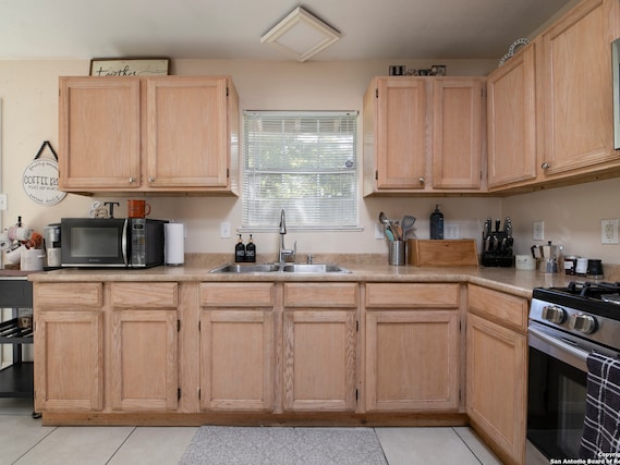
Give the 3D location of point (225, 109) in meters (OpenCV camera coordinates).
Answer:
(-0.57, -0.83, 2.19)

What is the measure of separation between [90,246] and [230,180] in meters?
1.00

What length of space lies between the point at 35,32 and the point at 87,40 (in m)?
0.31

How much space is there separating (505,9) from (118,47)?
2644 millimetres

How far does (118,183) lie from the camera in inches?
85.9

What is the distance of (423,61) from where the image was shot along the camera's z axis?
8.70 feet

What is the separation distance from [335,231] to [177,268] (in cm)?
121

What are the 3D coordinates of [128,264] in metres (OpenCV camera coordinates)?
(-1.17, 0.20, 2.07)

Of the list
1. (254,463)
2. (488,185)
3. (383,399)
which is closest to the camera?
(254,463)

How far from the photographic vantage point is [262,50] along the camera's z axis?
96.6 inches

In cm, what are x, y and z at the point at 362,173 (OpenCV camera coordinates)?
(41, -47, 264)

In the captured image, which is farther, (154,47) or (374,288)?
(154,47)

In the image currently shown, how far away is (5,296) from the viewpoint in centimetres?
190

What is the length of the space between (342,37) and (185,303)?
6.79 feet

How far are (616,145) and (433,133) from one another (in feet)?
3.43

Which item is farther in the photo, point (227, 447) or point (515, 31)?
point (515, 31)

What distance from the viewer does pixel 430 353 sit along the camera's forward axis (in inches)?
77.2

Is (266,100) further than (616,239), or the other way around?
(266,100)

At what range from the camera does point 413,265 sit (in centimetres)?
244

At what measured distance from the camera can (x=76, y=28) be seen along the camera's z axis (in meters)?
2.17

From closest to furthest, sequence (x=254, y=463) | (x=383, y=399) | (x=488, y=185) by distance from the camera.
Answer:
(x=254, y=463) → (x=383, y=399) → (x=488, y=185)

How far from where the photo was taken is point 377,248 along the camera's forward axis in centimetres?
264

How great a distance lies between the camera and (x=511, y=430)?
61.4 inches
